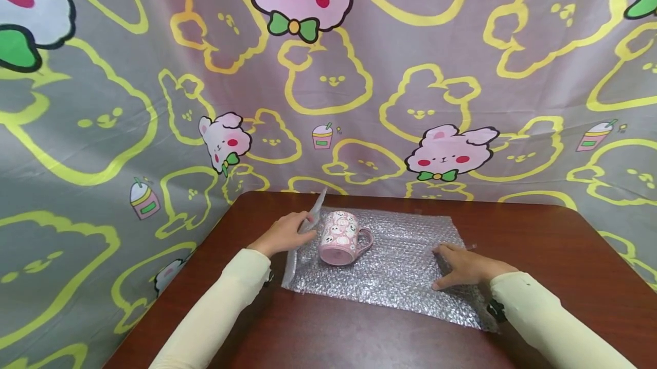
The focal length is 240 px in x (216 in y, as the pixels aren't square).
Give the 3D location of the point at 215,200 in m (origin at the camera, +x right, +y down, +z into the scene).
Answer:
(-0.318, 0.050, 0.684)

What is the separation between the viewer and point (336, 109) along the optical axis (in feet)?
1.885

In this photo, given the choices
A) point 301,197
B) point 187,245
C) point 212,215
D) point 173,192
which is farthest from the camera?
point 301,197

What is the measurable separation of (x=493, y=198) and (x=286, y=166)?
0.614 m

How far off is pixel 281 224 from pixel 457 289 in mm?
390

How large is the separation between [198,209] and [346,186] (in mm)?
417

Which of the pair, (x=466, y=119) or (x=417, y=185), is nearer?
(x=466, y=119)

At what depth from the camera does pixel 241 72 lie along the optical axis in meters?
0.563

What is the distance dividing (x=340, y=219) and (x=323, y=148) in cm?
22.2

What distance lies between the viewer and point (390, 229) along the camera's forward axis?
2.110ft

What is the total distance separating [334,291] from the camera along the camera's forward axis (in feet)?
1.694

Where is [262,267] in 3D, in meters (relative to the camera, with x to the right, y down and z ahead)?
(-0.116, 0.160, 0.424)

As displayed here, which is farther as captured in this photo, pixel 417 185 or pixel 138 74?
pixel 417 185

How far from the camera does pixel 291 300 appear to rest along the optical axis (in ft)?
1.664

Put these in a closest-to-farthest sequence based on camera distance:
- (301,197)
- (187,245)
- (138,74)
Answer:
(138,74) < (187,245) < (301,197)

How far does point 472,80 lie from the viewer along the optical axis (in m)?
0.465

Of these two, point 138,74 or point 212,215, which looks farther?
point 212,215

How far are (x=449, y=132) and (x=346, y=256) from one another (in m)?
0.389

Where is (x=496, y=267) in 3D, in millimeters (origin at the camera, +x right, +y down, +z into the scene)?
(284, 156, 408)

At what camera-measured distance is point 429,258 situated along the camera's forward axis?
0.565 metres

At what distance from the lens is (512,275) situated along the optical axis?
377 millimetres

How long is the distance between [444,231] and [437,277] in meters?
0.154

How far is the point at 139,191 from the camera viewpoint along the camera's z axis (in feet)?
1.339
